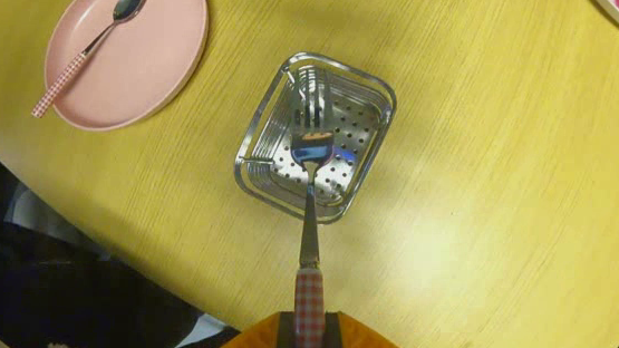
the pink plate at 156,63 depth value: 32.0 centimetres.
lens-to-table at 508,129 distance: 28.3 centimetres.
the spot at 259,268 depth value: 31.0 centimetres.
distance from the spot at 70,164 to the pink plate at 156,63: 15.7 centimetres.
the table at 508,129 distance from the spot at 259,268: 25.9 centimetres.
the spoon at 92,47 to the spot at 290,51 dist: 22.0 centimetres.
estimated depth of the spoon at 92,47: 32.2 centimetres.
